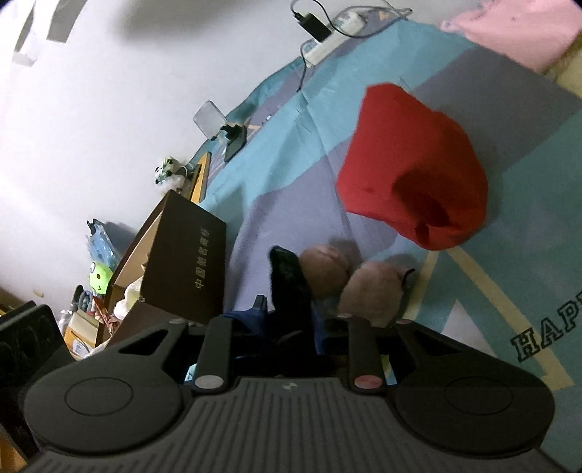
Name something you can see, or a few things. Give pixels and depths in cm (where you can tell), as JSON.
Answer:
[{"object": "pinkish-brown plush toy", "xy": [349, 284]}, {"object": "black strip", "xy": [287, 277], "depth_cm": 17.2}, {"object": "dark brown box", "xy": [182, 261], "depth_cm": 31.6}]

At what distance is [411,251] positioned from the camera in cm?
18.1

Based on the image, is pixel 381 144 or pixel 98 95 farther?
pixel 98 95

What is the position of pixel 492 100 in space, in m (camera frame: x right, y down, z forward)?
(0.183, -0.124, 0.171)

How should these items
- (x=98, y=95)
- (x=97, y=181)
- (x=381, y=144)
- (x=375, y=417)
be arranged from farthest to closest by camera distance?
(x=97, y=181), (x=98, y=95), (x=381, y=144), (x=375, y=417)

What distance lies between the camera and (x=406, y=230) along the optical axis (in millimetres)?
158

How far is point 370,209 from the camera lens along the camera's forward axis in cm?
16.2

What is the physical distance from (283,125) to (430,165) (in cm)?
34.9

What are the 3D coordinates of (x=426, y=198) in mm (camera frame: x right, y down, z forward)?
(74, -21, 134)

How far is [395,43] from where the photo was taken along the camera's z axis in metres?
0.317

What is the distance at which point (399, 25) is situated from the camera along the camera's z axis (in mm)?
334

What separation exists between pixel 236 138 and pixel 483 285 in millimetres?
607

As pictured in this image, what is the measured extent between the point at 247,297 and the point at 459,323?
0.222 metres

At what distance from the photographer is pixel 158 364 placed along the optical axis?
0.058m

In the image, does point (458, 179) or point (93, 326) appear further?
point (93, 326)

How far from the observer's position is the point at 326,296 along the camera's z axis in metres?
0.203

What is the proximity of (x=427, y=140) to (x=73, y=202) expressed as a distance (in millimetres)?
1114

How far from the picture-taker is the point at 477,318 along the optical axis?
12.6cm
